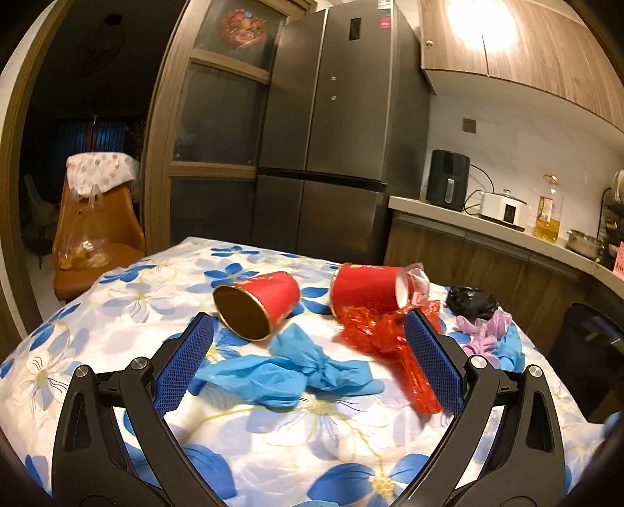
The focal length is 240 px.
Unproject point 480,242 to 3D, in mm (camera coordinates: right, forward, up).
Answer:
(646, 728, 24)

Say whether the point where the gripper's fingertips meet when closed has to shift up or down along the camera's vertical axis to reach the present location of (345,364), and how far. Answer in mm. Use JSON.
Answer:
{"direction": "down", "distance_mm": 66}

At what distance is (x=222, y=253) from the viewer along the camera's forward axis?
46.8 cm

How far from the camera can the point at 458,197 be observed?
1.007 m

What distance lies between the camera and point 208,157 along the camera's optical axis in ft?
3.515

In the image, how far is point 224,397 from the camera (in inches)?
5.98

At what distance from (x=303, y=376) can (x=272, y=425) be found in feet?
0.163

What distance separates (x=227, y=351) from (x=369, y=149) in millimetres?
835

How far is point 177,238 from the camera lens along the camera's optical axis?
103.9cm

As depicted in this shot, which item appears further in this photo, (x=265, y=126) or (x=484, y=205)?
(x=265, y=126)

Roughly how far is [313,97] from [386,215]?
626 mm

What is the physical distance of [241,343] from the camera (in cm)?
22.3

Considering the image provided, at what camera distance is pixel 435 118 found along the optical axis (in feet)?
3.854

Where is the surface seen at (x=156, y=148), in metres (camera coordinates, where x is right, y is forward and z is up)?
(-0.665, 0.811, 0.438)

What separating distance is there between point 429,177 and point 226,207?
1.108 meters

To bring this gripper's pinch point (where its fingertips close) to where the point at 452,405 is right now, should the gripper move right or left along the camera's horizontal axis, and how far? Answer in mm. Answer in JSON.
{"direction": "right", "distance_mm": 49}

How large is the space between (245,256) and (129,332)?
304 mm

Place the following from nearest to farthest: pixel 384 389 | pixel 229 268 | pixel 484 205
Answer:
pixel 384 389 < pixel 229 268 < pixel 484 205

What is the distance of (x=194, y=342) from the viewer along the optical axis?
0.088 metres

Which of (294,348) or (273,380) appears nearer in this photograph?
(273,380)

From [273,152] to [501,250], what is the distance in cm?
112.3

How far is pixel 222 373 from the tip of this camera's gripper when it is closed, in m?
0.085

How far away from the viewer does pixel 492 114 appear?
0.934 meters

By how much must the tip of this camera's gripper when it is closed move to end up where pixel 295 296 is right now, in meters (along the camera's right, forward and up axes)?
(-0.016, 0.148, -0.022)

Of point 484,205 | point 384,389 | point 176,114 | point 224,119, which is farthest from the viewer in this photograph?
point 224,119

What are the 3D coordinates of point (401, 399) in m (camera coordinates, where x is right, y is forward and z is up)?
(0.085, 0.175, -0.139)

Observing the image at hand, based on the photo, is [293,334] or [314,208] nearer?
[293,334]
